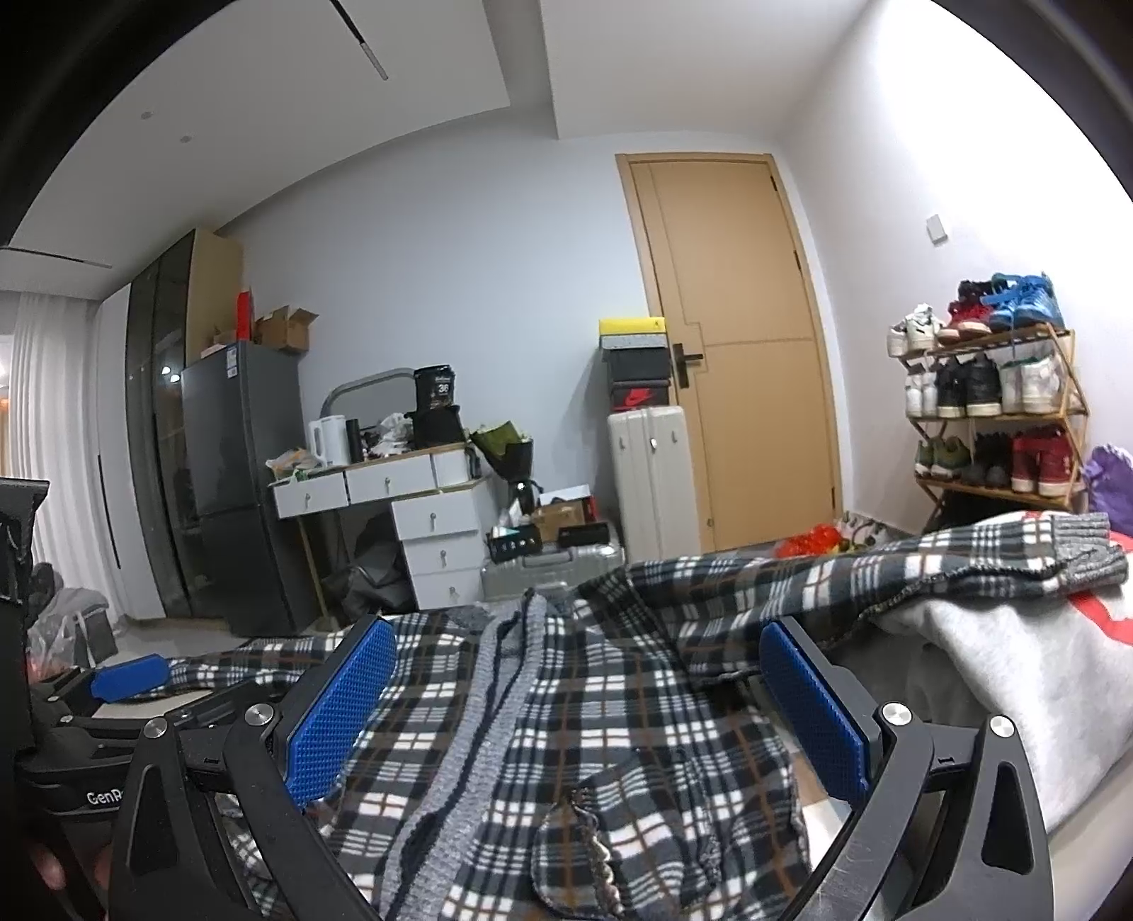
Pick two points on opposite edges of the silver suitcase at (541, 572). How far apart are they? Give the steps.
Physical size: about 43.6 cm
Edge pixels: (482, 583), (623, 558)
Size in the image = sqrt((623 - 482)^2 + (583 - 558)^2) = 143 px
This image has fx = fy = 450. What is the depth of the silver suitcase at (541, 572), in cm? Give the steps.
Distance from the camera = focal length * physical size / size in the image = 450 * 43.6 / 143 = 137.2 cm
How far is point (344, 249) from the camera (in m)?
1.776
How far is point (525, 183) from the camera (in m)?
1.725
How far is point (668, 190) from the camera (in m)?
1.698
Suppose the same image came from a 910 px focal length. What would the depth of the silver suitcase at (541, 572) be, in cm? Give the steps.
Distance from the camera = focal length * physical size / size in the image = 910 * 43.6 / 143 = 277.5 cm
